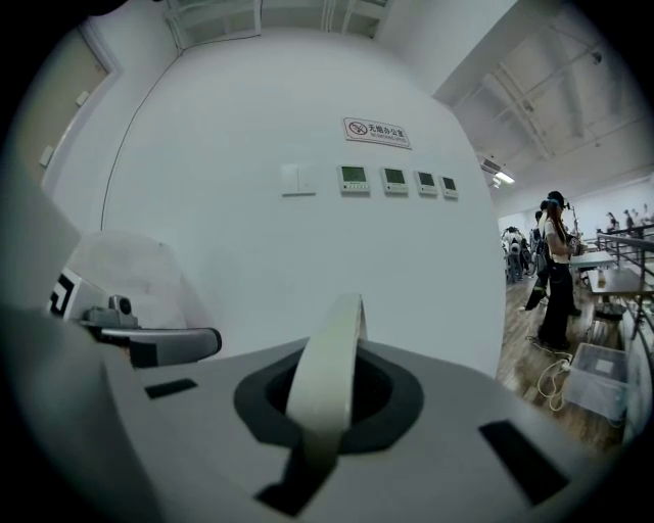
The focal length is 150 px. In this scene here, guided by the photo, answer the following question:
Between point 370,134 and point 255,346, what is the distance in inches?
27.93

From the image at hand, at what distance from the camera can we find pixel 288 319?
1.111ft

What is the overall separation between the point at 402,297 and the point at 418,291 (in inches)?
2.38

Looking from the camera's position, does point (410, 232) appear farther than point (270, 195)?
Yes

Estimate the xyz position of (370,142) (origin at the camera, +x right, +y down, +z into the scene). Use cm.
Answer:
(12.8, -38.6, 41.8)

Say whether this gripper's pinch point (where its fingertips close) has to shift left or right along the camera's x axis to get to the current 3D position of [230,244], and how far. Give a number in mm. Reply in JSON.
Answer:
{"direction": "left", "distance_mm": 229}

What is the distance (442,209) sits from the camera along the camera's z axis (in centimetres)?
45.0

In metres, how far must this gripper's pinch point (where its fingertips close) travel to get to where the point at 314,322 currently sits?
0.261

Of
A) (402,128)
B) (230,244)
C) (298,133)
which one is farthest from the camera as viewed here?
(402,128)

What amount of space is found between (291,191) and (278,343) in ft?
1.226

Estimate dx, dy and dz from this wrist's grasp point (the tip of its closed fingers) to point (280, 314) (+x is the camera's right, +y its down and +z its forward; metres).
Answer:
(-0.109, 0.068, 0.229)

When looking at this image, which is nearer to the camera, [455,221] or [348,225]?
[348,225]

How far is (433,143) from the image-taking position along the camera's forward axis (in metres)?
0.477

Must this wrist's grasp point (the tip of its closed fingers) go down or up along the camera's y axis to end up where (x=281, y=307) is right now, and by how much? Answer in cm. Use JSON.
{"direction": "down", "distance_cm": 5.4}

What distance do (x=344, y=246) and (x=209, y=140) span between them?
1.725 ft

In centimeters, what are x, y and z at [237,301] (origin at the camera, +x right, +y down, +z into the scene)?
(-21.5, 9.3, 31.8)

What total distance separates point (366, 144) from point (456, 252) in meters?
0.472

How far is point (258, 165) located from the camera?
0.349 metres

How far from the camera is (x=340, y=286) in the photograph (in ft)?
1.204

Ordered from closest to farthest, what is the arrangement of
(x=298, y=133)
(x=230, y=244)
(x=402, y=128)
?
(x=230, y=244) → (x=298, y=133) → (x=402, y=128)

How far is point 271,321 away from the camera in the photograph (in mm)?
330

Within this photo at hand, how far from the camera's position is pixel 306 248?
358 mm

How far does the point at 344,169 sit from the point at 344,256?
248mm

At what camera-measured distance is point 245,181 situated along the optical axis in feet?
1.119

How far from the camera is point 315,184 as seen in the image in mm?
374

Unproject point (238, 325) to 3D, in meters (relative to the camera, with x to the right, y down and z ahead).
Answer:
(-0.215, 0.149, 0.314)
